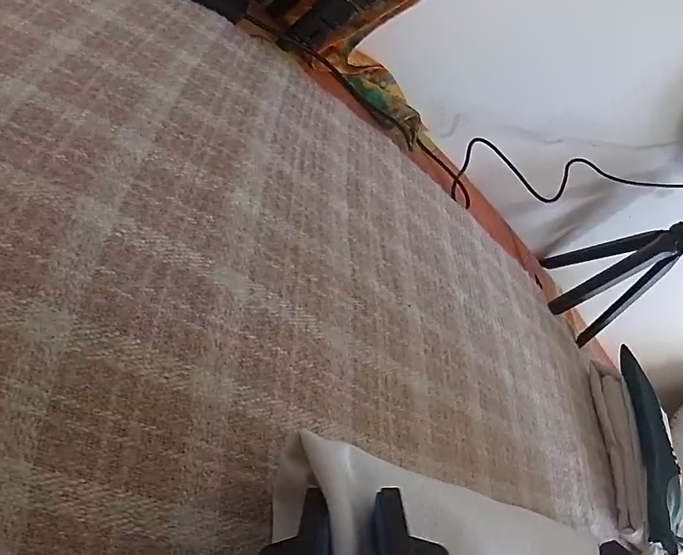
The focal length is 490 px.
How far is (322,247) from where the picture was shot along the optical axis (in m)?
0.201

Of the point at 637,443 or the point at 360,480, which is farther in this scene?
the point at 637,443

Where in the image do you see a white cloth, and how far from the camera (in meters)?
(490, 549), 0.142 meters

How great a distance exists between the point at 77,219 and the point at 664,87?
46.3cm

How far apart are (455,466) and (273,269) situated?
0.114 metres

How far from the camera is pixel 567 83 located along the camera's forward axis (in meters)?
0.366

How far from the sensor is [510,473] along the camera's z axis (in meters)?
0.230

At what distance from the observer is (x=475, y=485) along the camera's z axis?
0.197 metres

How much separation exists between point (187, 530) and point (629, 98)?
0.462m

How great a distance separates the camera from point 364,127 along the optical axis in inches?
11.91

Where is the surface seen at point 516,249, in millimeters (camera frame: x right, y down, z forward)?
(177, -33, 475)

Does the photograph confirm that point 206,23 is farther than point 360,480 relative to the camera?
Yes

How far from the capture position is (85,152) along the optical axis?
13.4cm

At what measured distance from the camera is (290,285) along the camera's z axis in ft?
0.569

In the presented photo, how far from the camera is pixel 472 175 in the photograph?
0.451 meters

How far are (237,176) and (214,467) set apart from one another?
111mm

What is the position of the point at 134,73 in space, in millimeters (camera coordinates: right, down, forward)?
(-81, -85, 170)

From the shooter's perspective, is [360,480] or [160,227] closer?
[360,480]
